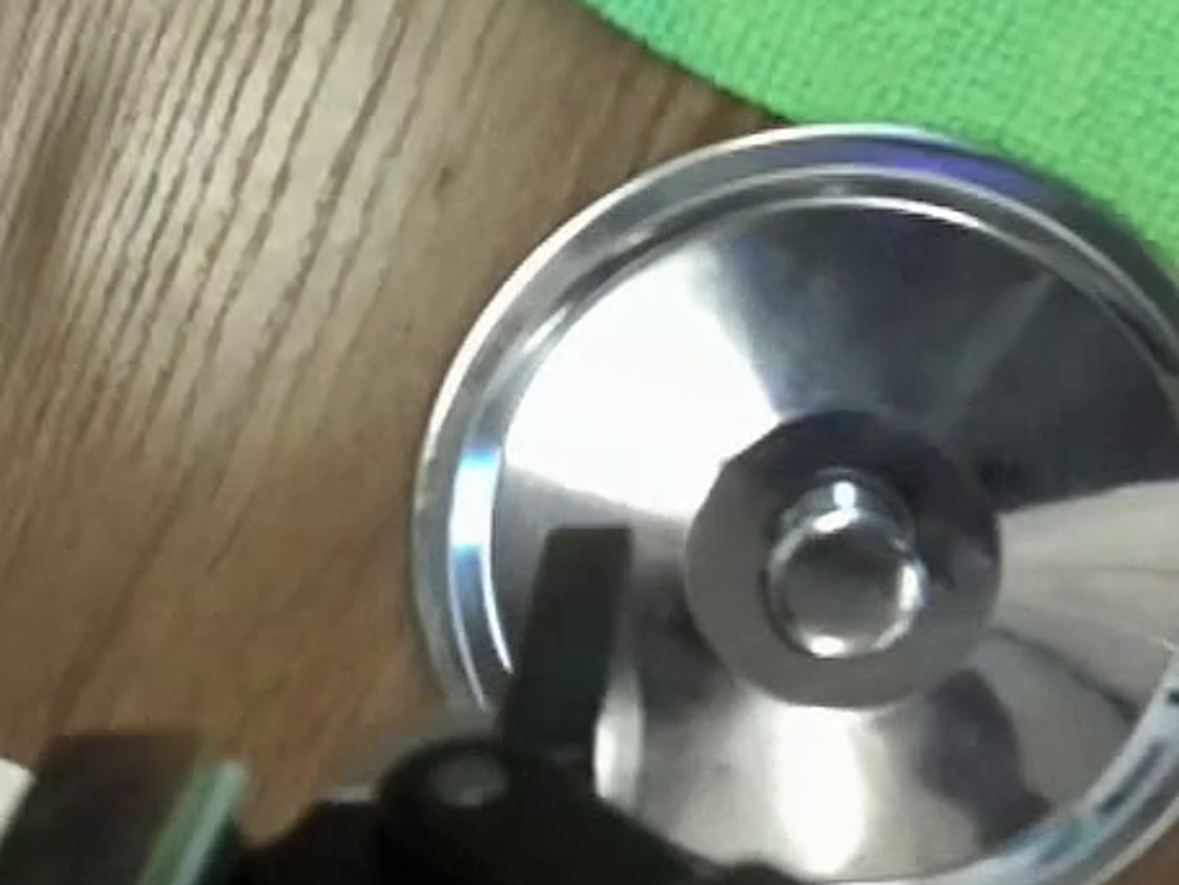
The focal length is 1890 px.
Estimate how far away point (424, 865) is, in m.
0.108
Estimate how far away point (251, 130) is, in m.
0.207
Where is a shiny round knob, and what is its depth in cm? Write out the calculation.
Location: (842, 556)
Edges: (812, 488), (870, 653)
Size in the image = √((870 - 812)² + (653 - 488)²) = 175 px
Real size ≈ 2.0 cm
Distance = focal length × real size / size in the image = 1890 × 2.0 / 175 = 21.6 cm
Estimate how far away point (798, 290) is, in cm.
20.6
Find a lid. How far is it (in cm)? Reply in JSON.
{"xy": [842, 367], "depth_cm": 20.8}
